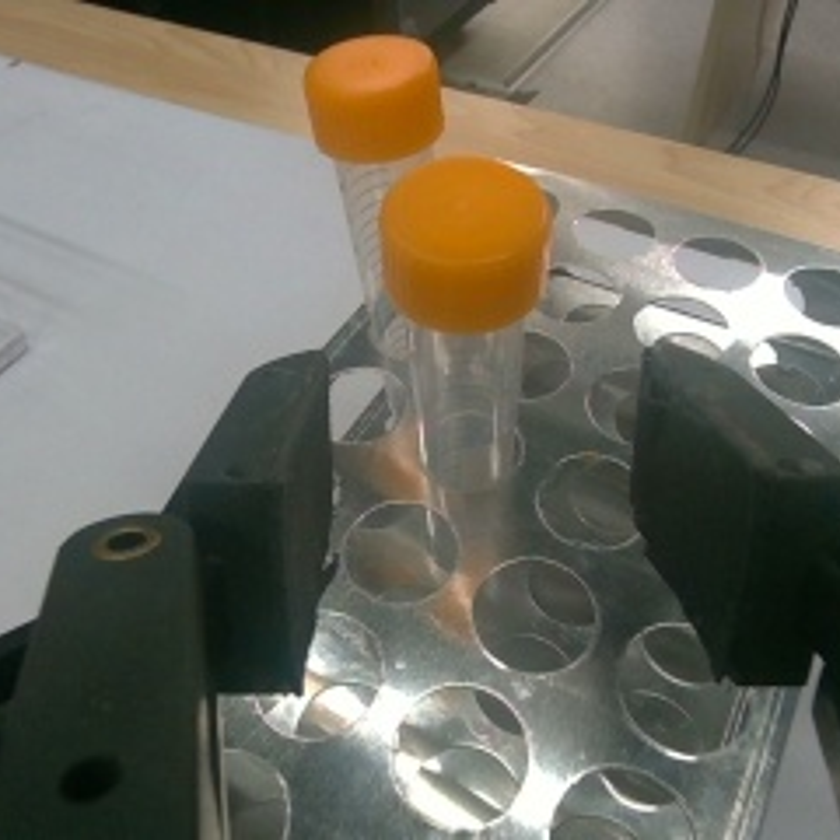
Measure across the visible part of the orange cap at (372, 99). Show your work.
Real span: about 2.0 cm
Endpoints: (308, 110), (439, 88)
Span in pixels = sqrt((439 - 308)^2 + (110 - 88)^2) = 133 px
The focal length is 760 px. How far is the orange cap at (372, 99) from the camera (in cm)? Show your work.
Depth = focal length * real span / span in pixels = 760 * 2.0 / 133 = 11.4 cm
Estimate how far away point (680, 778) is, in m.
0.101
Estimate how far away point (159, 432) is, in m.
0.239
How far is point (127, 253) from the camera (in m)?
0.296
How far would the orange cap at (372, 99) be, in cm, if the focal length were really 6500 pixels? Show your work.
Depth = focal length * real span / span in pixels = 6500 * 2.0 / 133 = 97.7 cm
